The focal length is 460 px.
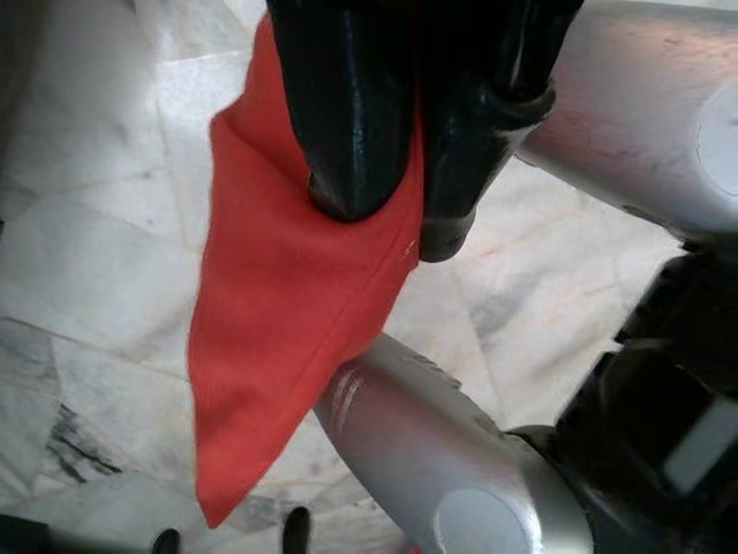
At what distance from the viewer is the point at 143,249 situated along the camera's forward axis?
80.9 cm

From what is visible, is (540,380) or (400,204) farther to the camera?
(540,380)

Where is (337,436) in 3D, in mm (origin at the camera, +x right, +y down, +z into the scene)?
(-25, 119, 333)

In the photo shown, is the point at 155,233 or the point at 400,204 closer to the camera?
the point at 400,204

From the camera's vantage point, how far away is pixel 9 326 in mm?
837

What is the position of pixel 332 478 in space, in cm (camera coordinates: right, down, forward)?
(-9.0, 47.3, 105.4)

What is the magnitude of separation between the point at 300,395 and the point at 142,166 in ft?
2.535

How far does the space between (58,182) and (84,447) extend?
1.780 ft

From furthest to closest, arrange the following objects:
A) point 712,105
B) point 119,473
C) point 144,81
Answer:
point 119,473 → point 144,81 → point 712,105

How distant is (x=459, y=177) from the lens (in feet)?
0.211

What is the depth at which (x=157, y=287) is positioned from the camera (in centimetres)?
83.6

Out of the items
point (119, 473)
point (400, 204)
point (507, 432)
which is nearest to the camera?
point (400, 204)

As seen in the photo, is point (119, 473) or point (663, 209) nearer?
point (663, 209)

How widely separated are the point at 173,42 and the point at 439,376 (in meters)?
0.656

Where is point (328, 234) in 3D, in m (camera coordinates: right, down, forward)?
(-0.007, -0.006, 0.073)

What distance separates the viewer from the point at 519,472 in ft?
0.812

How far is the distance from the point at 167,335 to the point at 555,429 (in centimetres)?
77.9

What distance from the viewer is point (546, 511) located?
233 millimetres

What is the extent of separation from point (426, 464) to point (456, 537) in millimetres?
41

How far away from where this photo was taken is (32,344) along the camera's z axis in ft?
2.787

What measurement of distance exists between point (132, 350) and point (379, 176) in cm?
94.8

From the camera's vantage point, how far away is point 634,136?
196 mm

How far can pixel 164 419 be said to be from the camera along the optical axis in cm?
93.6
